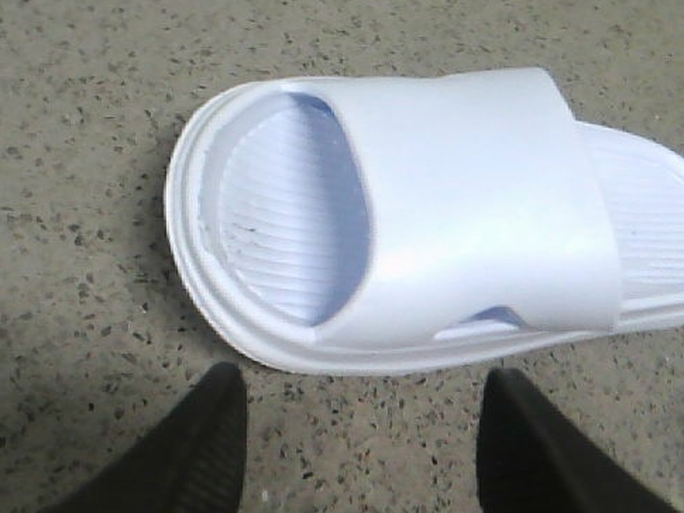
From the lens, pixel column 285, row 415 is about 199 mm away.
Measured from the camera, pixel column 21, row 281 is 180 mm away.
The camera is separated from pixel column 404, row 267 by 183 mm.
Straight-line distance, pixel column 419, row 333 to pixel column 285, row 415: 44 mm.
